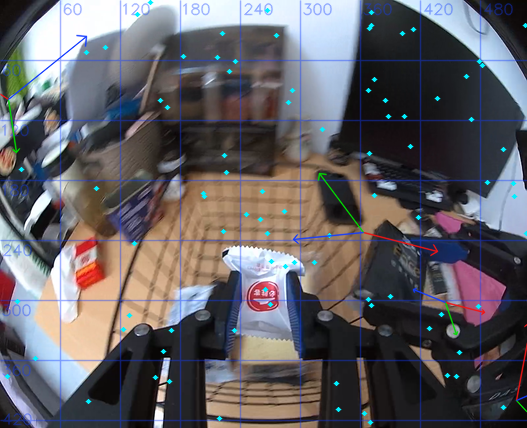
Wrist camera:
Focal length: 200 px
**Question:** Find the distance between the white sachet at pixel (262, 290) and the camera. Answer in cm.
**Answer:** About 12.1 centimeters.

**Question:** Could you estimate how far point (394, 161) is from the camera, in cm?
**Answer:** About 33.6 centimeters.

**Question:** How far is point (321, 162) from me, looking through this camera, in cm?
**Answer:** About 48.3 centimeters.

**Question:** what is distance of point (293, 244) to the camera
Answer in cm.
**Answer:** About 32.0 centimeters.

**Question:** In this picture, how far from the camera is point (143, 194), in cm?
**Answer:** About 27.7 centimeters.

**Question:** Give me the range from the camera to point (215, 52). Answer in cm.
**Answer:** About 26.1 centimeters.

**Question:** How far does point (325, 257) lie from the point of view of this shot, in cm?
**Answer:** About 30.6 centimeters.

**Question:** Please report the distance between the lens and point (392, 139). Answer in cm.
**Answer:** About 30.3 centimeters.

